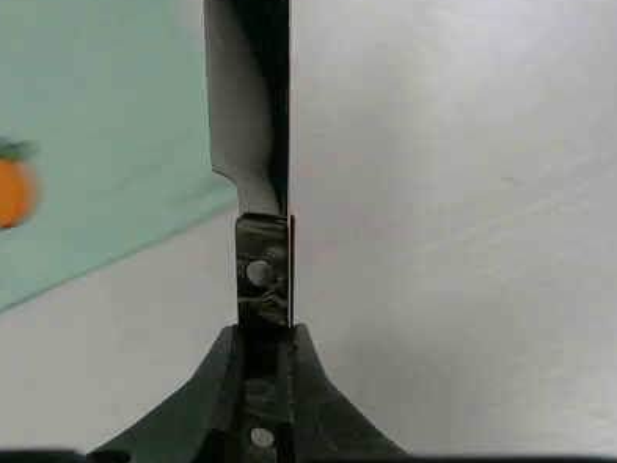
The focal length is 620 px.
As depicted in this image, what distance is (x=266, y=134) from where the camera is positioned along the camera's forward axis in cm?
12.6

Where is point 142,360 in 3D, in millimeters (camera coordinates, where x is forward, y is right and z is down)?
(286, -78, 60)

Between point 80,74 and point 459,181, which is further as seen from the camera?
point 80,74

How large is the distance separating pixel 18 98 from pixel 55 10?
44mm

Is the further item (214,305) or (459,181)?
(214,305)

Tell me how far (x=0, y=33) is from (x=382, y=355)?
22.8 cm

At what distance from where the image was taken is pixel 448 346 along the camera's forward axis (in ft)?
0.847

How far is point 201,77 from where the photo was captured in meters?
0.270

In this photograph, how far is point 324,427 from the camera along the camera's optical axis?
84 mm

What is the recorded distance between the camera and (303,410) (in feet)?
0.298

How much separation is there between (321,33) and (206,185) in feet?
0.264

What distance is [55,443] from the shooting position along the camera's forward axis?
0.977 ft

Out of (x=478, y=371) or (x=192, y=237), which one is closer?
(x=478, y=371)

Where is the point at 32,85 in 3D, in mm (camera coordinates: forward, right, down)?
(285, -128, -68)

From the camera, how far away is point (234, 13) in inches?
4.65

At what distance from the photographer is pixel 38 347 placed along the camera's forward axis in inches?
11.65

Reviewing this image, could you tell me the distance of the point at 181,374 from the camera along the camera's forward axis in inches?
11.11

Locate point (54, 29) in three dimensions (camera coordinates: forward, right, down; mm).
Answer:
(281, -116, -92)

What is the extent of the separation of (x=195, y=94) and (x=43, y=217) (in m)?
0.094

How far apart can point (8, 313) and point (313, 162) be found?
168mm
